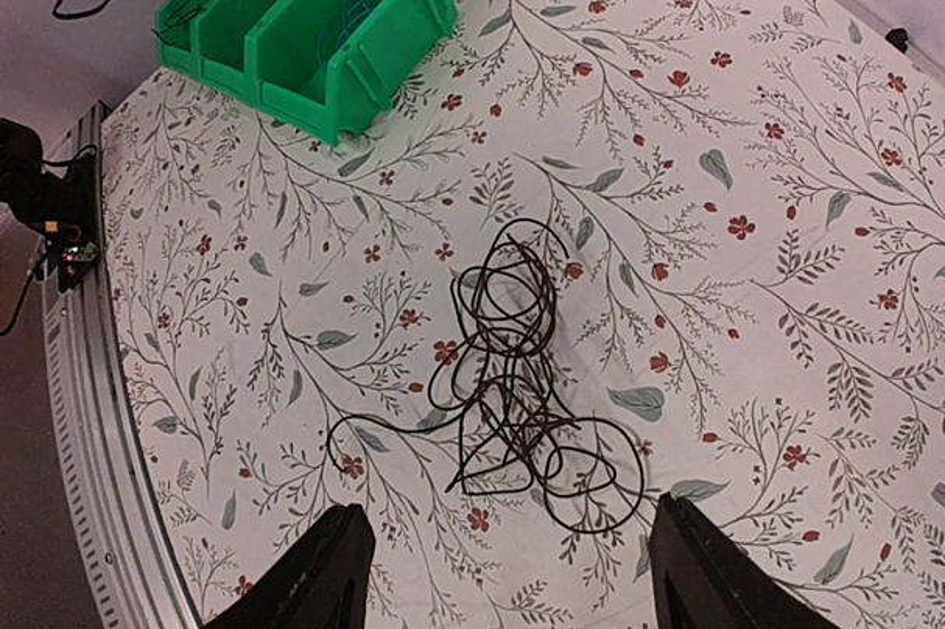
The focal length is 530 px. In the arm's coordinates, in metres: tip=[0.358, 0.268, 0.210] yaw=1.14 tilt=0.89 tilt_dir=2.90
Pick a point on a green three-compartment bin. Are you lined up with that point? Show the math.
Green three-compartment bin: at (282, 67)
Where the gripper would land if lowered straight down: (590, 498)
Error right in the image ≈ -0.234 m
Error up in the image ≈ 0.346 m
Image right, in the arm's axes = (cos(yaw), sin(yaw)) = (cos(1.14), sin(1.14)) = (0.418, 0.909)
Image up, in the arm's axes = (-sin(yaw), cos(yaw)) = (-0.909, 0.418)
Move = error right × image right + error up × image up = -0.234 × (0.418, 0.909) + 0.346 × (-0.909, 0.418) = (-0.412, -0.068) m
Target = tip + move = (0.358, 0.268) + (-0.412, -0.068) = (-0.054, 0.200) m
Length of the move = √((-0.412)² + (-0.068)²) = 0.418 m
Lined up (within 0.02 m)? 0.418 ≥ 0.02, so no
